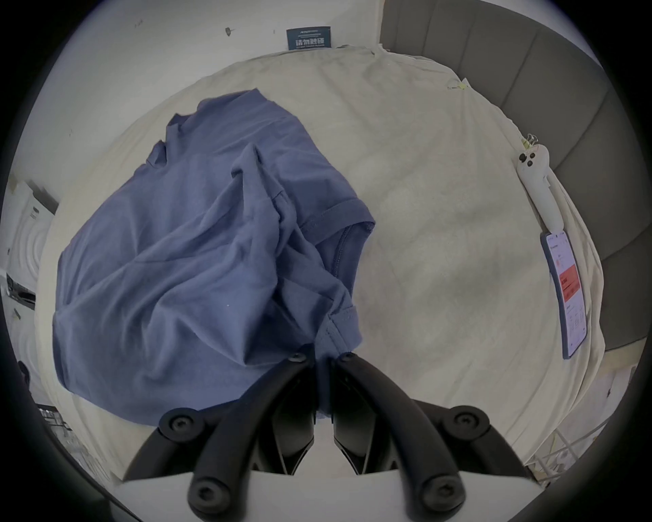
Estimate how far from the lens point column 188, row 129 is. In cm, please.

Its depth is about 19.1 centimeters.

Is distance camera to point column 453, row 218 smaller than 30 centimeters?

yes

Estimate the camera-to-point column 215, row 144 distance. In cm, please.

Somewhere near 17.5 centimeters.

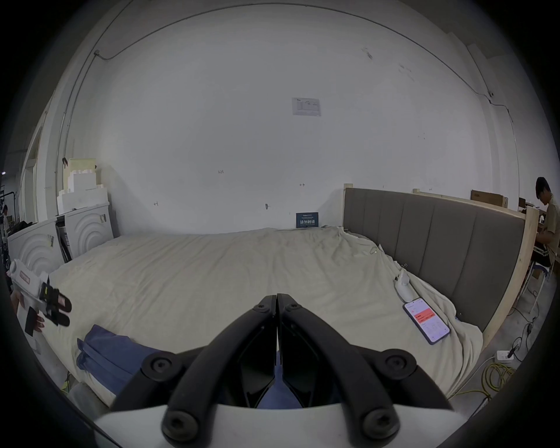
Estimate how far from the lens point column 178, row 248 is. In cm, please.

Its depth is about 87.0 centimeters.

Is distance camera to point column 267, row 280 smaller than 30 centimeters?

no

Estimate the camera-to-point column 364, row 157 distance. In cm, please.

Somewhere near 118.8 centimeters.

